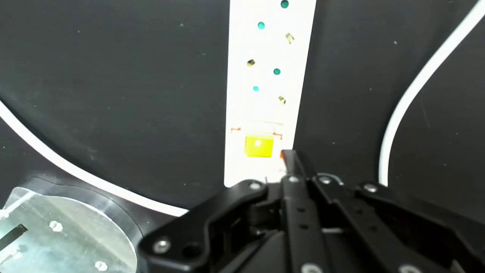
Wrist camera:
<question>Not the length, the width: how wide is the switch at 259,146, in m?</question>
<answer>0.020m.</answer>
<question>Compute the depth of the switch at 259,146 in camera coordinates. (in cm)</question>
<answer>20.4cm.</answer>
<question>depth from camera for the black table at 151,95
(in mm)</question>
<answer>242mm.</answer>
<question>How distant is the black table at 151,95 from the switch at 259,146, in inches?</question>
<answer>4.3in.</answer>
